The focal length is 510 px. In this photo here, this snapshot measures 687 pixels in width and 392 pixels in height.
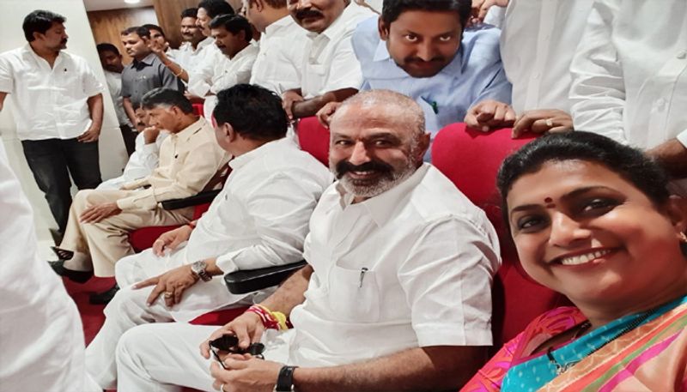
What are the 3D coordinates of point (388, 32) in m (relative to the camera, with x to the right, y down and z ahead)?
(0.14, -0.52, 1.61)

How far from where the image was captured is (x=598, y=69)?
1.18 metres

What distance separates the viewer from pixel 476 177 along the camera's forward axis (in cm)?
126

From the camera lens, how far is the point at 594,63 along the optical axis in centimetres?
119

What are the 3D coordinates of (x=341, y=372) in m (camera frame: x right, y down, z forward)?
(0.00, 0.40, 1.15)

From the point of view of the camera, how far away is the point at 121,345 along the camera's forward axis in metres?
1.63

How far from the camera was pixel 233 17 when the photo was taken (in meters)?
3.69

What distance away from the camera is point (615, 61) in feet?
3.77

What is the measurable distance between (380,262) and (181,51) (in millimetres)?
5355

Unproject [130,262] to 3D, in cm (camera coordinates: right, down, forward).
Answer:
(-98, 31, 232)

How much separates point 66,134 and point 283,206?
3077mm

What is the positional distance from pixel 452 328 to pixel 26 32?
4158mm

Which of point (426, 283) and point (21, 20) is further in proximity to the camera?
point (21, 20)

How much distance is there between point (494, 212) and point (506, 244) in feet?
0.27

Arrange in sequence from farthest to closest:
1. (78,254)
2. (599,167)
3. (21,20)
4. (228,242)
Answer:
(21,20) → (78,254) → (228,242) → (599,167)

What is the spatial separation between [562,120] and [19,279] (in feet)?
3.54

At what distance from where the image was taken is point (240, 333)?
4.62 feet

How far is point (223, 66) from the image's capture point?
399 centimetres

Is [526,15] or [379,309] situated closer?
[379,309]

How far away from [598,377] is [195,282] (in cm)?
148

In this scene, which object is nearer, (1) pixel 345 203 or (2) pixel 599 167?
(2) pixel 599 167

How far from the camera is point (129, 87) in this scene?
15.7ft

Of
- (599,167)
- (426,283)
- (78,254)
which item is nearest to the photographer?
(599,167)
